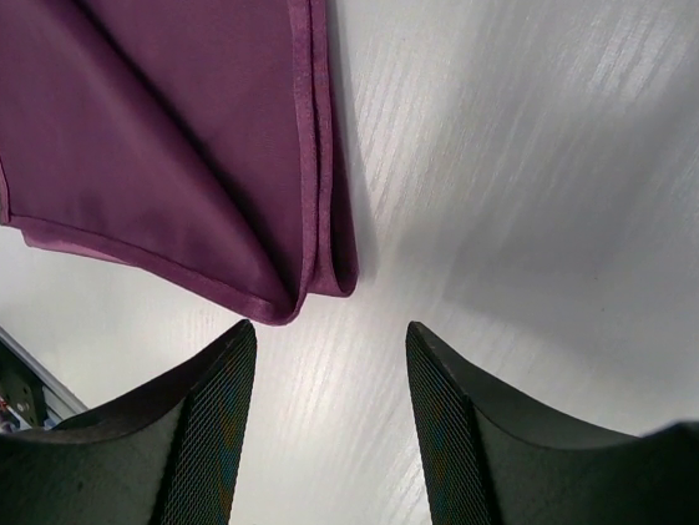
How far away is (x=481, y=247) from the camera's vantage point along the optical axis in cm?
14.7

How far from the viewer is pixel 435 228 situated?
154 millimetres

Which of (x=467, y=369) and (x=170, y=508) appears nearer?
(x=170, y=508)

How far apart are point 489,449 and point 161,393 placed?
0.06m

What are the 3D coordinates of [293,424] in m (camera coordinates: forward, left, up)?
(0.234, 0.027, -0.078)

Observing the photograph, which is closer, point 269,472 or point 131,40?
point 131,40

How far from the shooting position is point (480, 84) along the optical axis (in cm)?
13.1

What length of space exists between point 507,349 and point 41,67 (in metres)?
0.24

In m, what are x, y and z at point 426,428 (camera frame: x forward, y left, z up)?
(0.113, -0.018, -0.039)

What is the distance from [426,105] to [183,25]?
0.10m

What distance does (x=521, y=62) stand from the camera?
12.3 cm

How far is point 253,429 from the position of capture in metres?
0.26

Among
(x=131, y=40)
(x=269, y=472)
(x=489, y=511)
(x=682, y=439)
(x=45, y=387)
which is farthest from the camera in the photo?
(x=45, y=387)

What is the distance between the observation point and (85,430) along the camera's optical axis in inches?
2.55

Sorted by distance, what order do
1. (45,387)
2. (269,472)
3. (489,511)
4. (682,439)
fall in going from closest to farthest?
(682,439) → (489,511) → (269,472) → (45,387)

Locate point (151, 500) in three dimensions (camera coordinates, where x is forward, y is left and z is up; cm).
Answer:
(6.5, 2.7, -3.3)

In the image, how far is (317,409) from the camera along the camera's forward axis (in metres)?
0.22

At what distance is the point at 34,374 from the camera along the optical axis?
16.25 inches

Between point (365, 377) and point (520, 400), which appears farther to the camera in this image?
point (365, 377)

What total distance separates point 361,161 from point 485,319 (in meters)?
0.06

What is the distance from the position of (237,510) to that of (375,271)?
0.706 feet

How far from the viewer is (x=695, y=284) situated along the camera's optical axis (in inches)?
4.74

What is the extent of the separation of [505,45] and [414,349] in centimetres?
8.2
